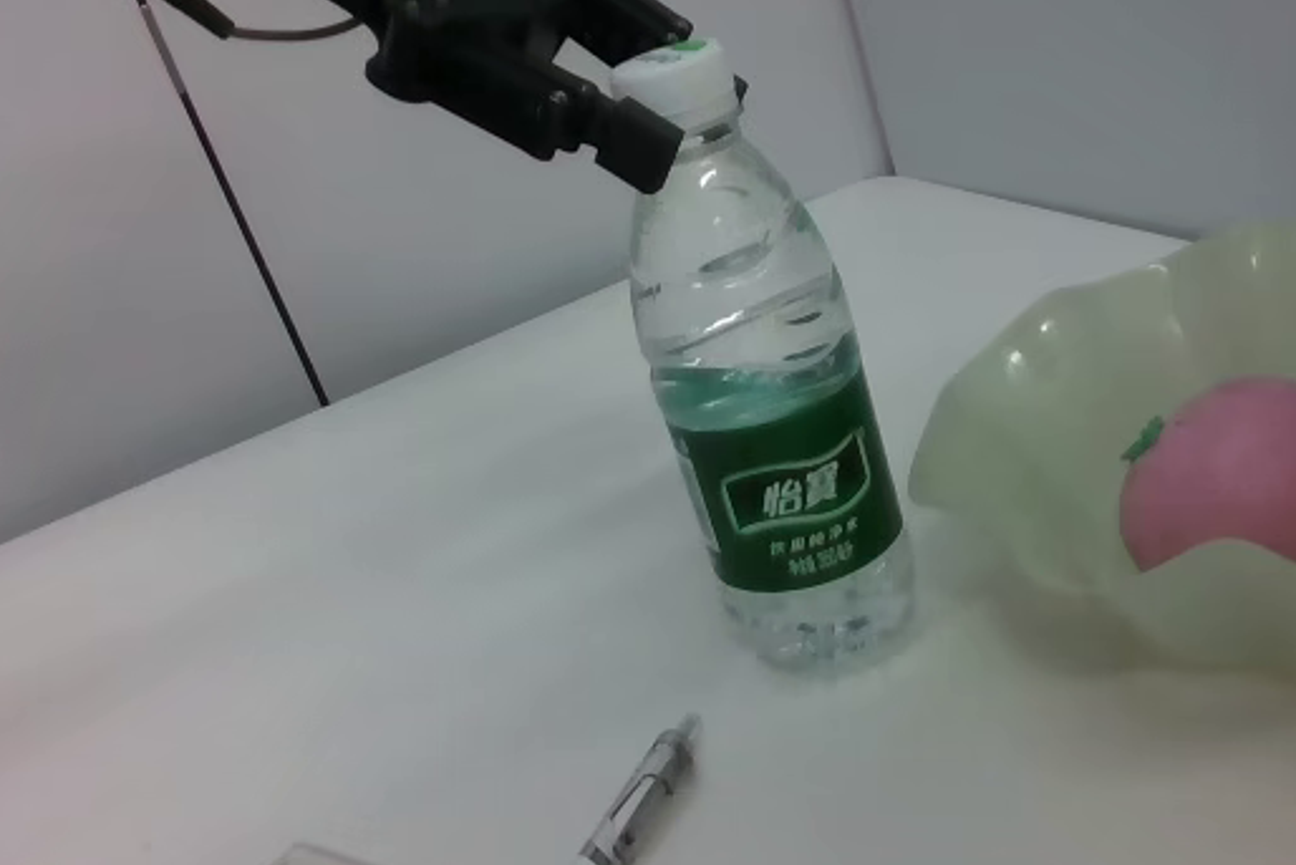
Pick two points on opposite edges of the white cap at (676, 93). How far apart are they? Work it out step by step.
Physical size: about 2.3 cm
Opposite edges: (661, 50), (691, 135)
Size in pixels = sqrt((691 - 661)^2 + (135 - 50)^2) = 90 px
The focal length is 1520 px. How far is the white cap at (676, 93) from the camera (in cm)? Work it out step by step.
Depth = focal length * physical size / size in pixels = 1520 * 2.3 / 90 = 38.8 cm
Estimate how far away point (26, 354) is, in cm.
76.0
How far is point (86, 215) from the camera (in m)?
0.76
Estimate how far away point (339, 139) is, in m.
0.79
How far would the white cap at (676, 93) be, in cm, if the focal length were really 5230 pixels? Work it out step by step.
Depth = focal length * physical size / size in pixels = 5230 * 2.3 / 90 = 133.7 cm
